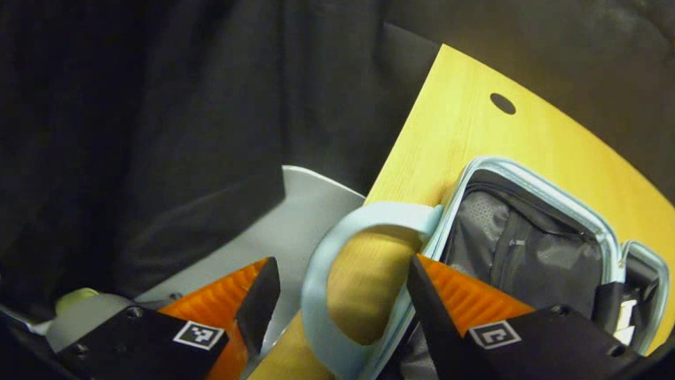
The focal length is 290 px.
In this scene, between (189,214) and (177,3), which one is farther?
(189,214)

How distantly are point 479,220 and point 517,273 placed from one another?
6.9cm

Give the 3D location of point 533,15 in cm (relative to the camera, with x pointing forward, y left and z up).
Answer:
(33.3, -36.7, 34.4)

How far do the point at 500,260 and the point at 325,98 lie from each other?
0.641m

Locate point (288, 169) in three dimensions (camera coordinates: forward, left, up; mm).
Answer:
(1007, 176, 82)

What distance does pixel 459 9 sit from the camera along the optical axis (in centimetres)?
40.2

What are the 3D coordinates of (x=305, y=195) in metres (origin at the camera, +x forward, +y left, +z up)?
(0.973, 0.110, -0.024)

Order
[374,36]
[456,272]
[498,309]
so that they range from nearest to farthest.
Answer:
1. [498,309]
2. [456,272]
3. [374,36]

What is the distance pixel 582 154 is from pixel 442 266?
51.0 centimetres

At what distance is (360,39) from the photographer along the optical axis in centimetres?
54.9

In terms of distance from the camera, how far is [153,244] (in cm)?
63.1

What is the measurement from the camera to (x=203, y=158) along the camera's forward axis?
0.616 metres

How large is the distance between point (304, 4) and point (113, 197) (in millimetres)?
623

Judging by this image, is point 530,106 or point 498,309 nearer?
point 498,309

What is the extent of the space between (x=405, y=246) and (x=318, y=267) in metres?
0.084

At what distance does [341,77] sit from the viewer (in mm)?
652

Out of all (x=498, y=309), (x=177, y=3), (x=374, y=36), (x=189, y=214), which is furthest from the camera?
(x=189, y=214)

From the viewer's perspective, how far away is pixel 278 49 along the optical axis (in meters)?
0.557

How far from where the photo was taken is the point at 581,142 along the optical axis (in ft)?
1.382

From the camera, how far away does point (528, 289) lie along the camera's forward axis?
7.75 inches

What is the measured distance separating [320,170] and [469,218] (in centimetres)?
80.0

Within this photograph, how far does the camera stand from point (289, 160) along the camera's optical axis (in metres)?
0.965

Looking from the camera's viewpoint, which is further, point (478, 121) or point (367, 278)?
point (478, 121)
